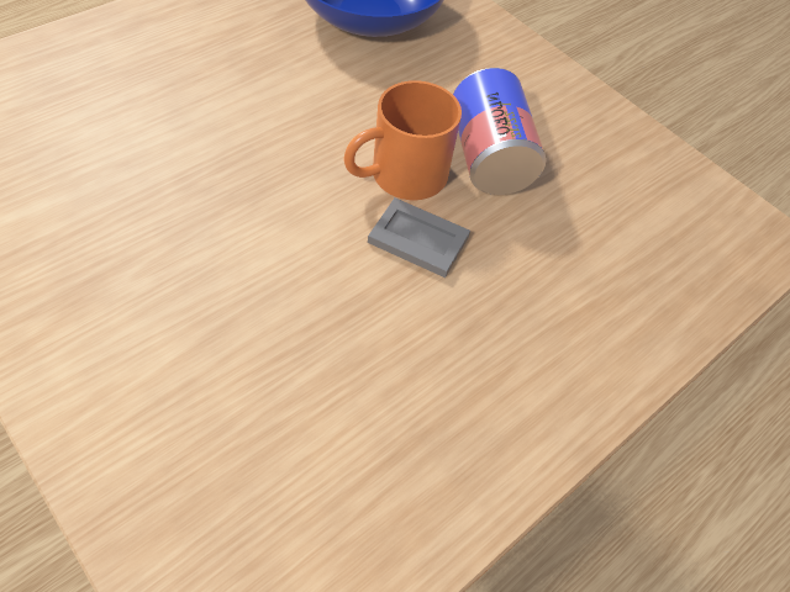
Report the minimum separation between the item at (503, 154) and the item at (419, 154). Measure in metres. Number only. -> 0.01
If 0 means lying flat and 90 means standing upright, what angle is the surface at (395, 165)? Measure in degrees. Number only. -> 90
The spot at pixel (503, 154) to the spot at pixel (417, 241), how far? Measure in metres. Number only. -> 0.11
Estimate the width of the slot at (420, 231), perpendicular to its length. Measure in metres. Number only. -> 0.03
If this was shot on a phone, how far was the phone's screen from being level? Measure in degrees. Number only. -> 34
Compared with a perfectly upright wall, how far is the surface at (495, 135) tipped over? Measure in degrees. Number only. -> 63
